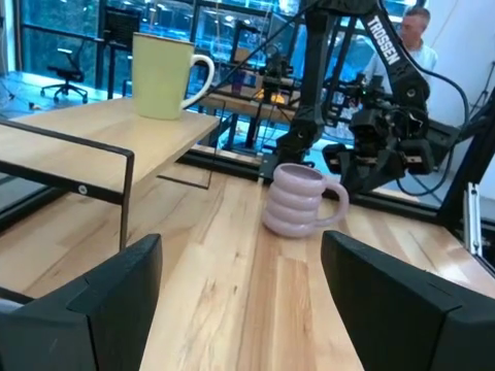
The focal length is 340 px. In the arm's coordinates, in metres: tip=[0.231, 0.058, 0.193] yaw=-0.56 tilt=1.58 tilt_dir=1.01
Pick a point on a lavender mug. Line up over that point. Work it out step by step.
Lavender mug: at (299, 186)
Spot straight below the gripper: below the image
Gap right in the image ≈ 0.147 m
Gap up in the image ≈ 0.393 m
Image right, in the arm's axes = (cos(yaw), sin(yaw)) = (cos(-0.56), sin(-0.56)) = (0.847, -0.531)
Image up, in the arm's axes = (-sin(yaw), cos(yaw)) = (0.531, 0.847)
Move = gap right · image right + gap up · image up = 0.147 · (0.847, -0.531) + 0.393 · (0.531, 0.847) = (0.333, 0.255) m
Goal = tip + move = (0.231, 0.058) + (0.333, 0.255) = (0.564, 0.313) m
Length of the move = √(0.333² + 0.255²) = 0.419 m
Lined up before moving (within 0.02 m)? 0.419 ≥ 0.02, so no
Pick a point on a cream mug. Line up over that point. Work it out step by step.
Cream mug: at (166, 57)
Spot straight below the gripper: below the image
Gap right in the image ≈ -0.085 m
Gap up in the image ≈ 0.420 m
Image right, in the arm's axes = (cos(yaw), sin(yaw)) = (cos(-0.56), sin(-0.56)) = (0.847, -0.531)
Image up, in the arm's axes = (-sin(yaw), cos(yaw)) = (0.531, 0.847)
Move = gap right · image right + gap up · image up = -0.085 · (0.847, -0.531) + 0.420 · (0.531, 0.847) = (0.151, 0.401) m
Goal = tip + move = (0.231, 0.058) + (0.151, 0.401) = (0.382, 0.459) m
Length of the move = √(0.151² + 0.401²) = 0.428 m
Lined up before moving (within 0.02 m)? 0.428 ≥ 0.02, so no
